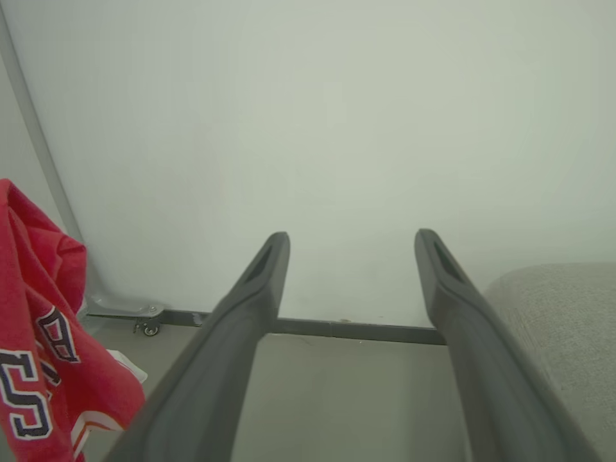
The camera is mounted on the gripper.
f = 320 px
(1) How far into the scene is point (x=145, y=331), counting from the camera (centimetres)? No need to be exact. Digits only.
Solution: 87
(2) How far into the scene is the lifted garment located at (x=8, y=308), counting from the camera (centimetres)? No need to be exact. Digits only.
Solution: 21
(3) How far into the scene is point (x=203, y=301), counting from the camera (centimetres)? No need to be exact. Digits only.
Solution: 86
